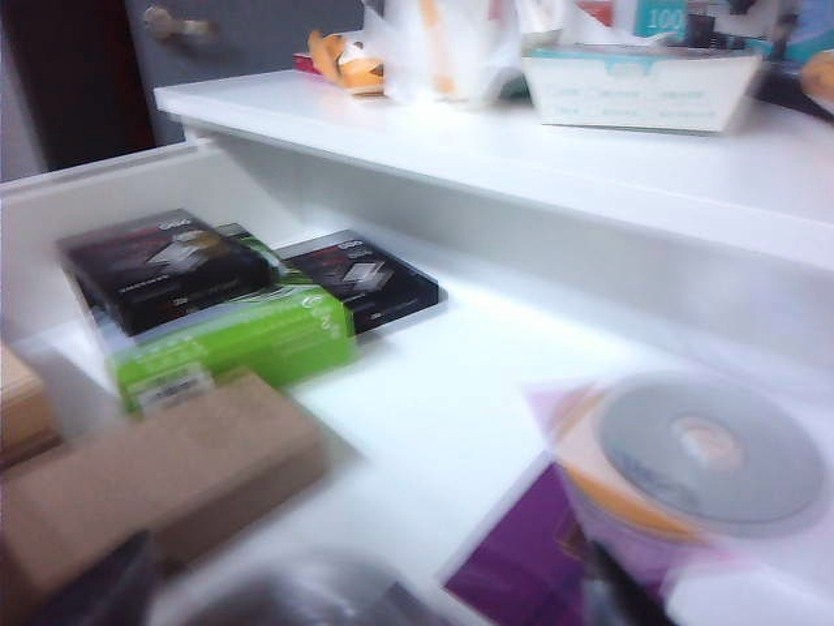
Q1. To hide the disc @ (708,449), which half of the photo should you cover, the right or left?
A1. right

Q2. Starting from the centre of the picture, which direction leads toward the disc, left or right?
A2. right

